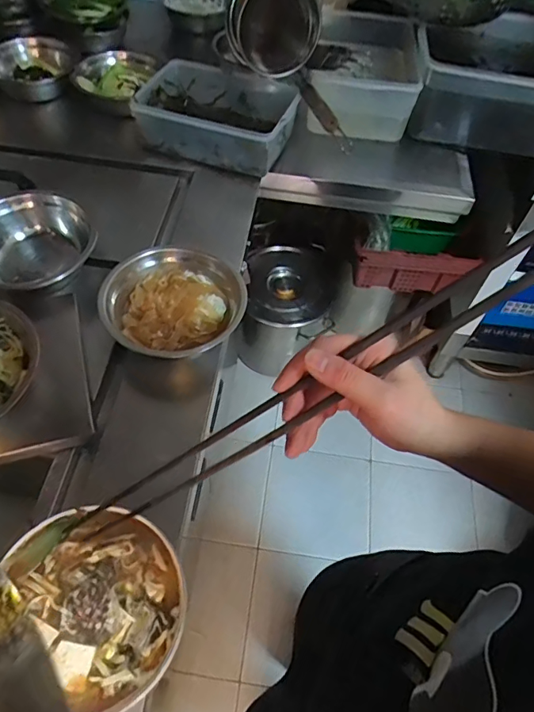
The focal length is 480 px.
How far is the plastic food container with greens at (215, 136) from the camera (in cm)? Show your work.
Opposite edges: (132, 99), (289, 137)
Physical size ≈ 29.7 cm
Size in the image = √((289 − 132)² + (137 − 99)²) = 162 px
Distance from the camera = focal length × physical size ÷ size in the image = 480 × 29.7 ÷ 162 = 88.0 cm
